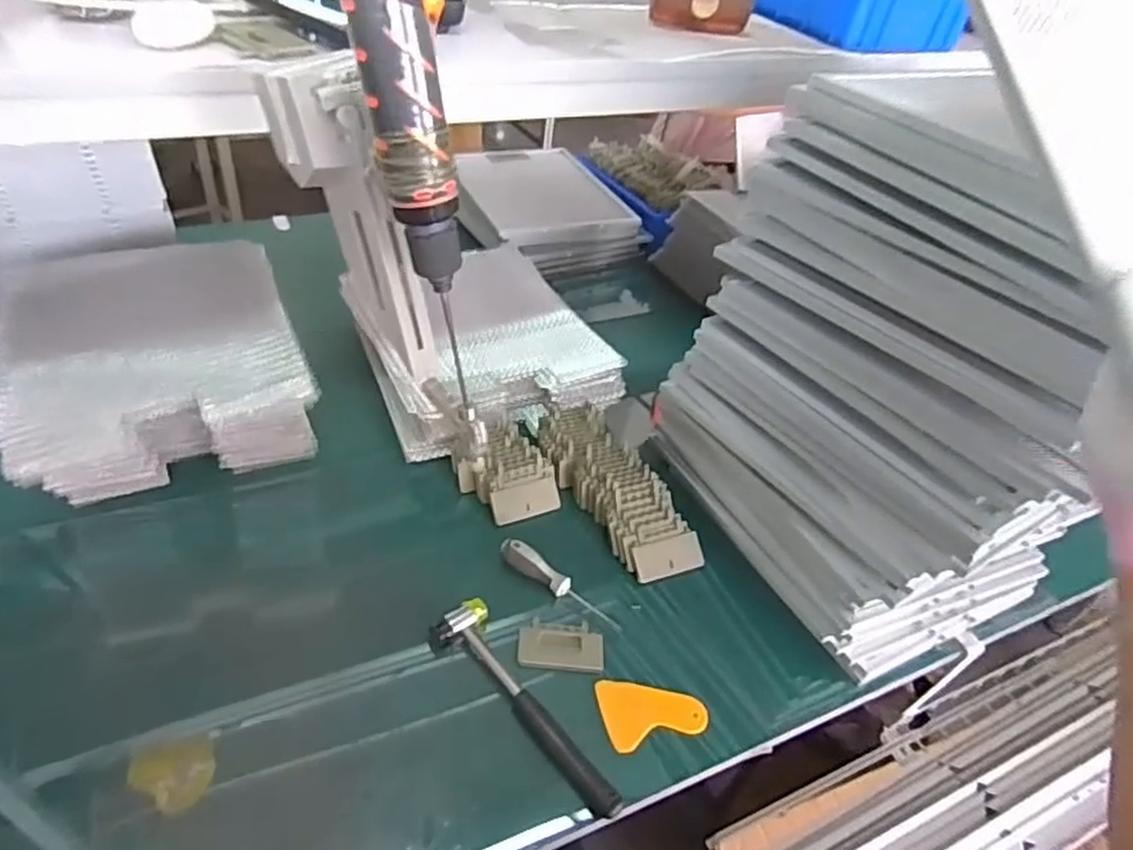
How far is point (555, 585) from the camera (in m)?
0.737
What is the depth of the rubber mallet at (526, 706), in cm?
64.6
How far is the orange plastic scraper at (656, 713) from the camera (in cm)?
66.9
